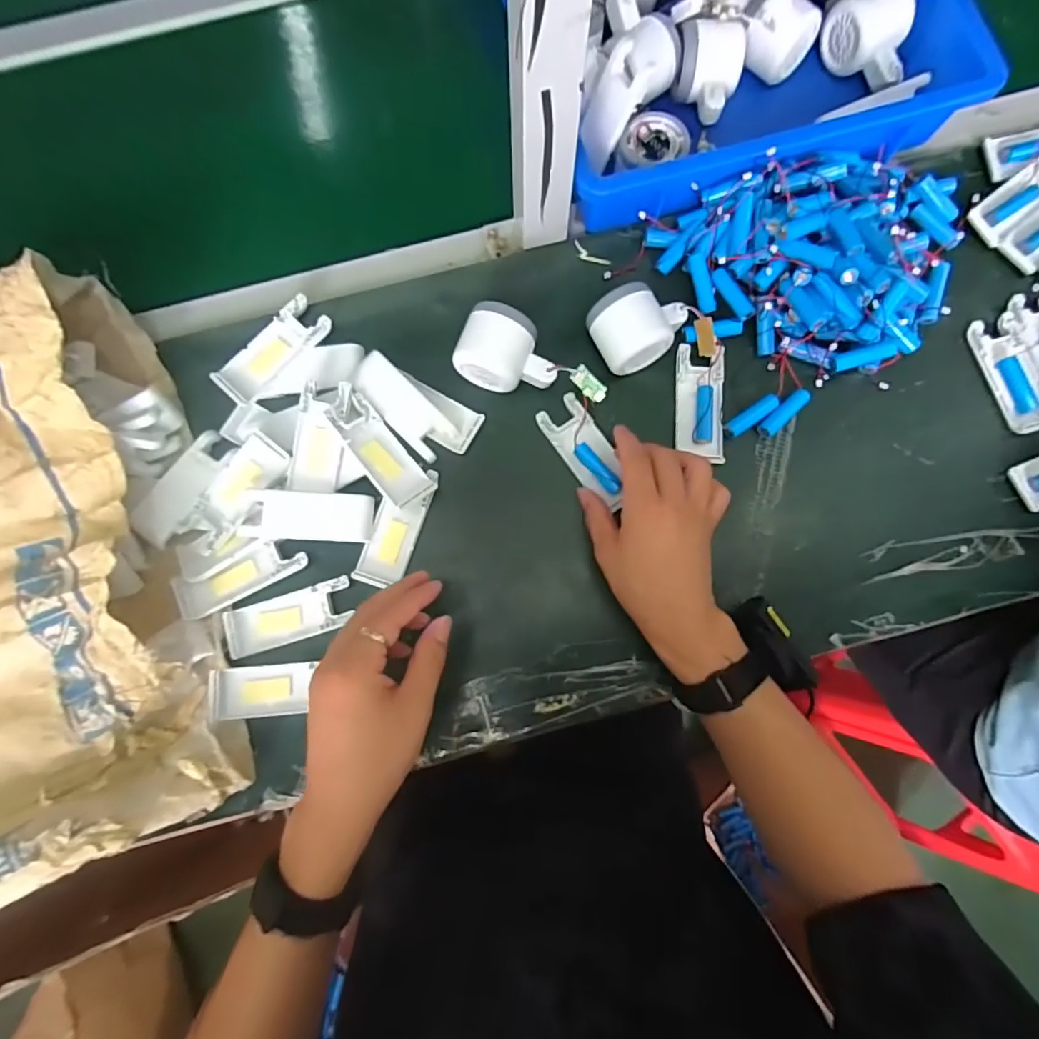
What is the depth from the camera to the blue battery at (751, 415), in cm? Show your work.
Opposite edges: (725, 436), (779, 399)
Actual size parallel to the image plane ~ 5.5 cm
Size in pixels = sqrt((779 - 725)**2 + (436 - 399)**2) = 65 px
Focal length ~ 550 px
Distance = focal length * actual size / size in pixels = 550 * 5.5 / 65 = 46.5 cm
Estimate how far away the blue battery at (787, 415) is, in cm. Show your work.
Opposite edges: (762, 435), (808, 390)
Actual size parallel to the image plane ~ 5.4 cm
Size in pixels = sqrt((808 - 762)**2 + (435 - 390)**2) = 64 px
Distance = focal length * actual size / size in pixels = 550 * 5.4 / 64 = 46.4 cm
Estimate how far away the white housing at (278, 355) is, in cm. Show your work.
Opposite edges: (233, 400), (323, 315)
Actual size parallel to the image plane ~ 10.6 cm
Size in pixels = sqrt((323 - 233)**2 + (400 - 315)**2) = 124 px
Distance = focal length * actual size / size in pixels = 550 * 10.6 / 124 = 47.0 cm
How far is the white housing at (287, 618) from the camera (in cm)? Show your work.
Opposite edges: (223, 626), (349, 586)
Actual size parallel to the image plane ~ 10.7 cm
Size in pixels = sqrt((349 - 223)**2 + (626 - 586)**2) = 132 px
Distance = focal length * actual size / size in pixels = 550 * 10.7 / 132 = 44.6 cm
